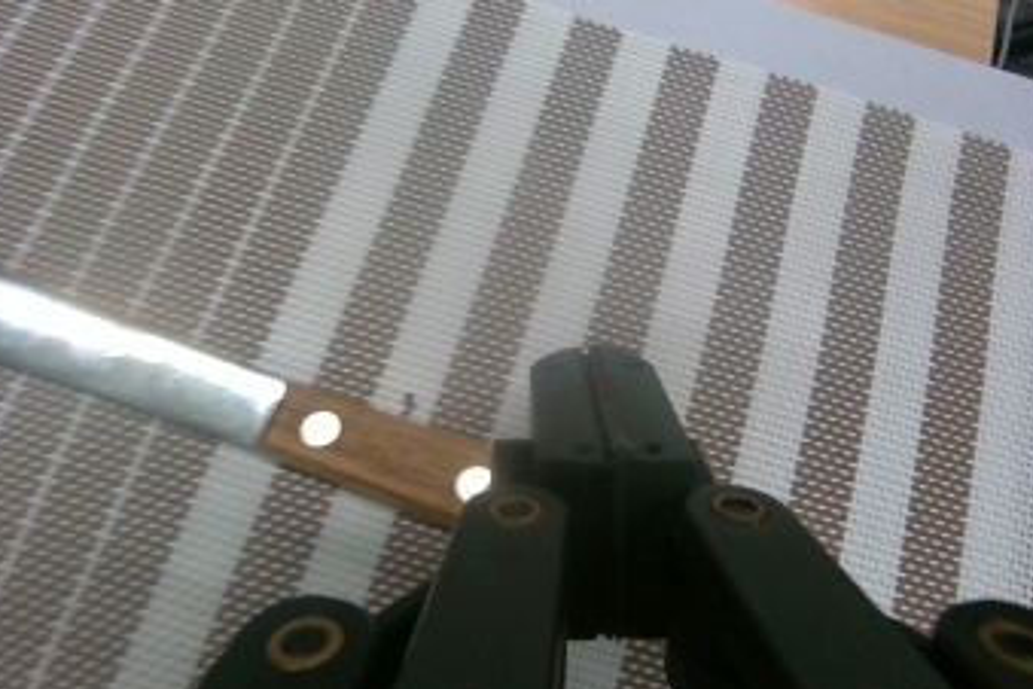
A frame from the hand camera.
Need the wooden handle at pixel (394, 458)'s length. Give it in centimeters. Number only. 3.2
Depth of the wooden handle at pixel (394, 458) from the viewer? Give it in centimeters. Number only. 10.8
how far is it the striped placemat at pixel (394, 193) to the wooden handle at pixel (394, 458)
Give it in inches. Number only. 2.2
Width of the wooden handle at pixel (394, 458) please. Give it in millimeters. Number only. 13
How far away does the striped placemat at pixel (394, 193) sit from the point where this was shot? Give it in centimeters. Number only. 13.3
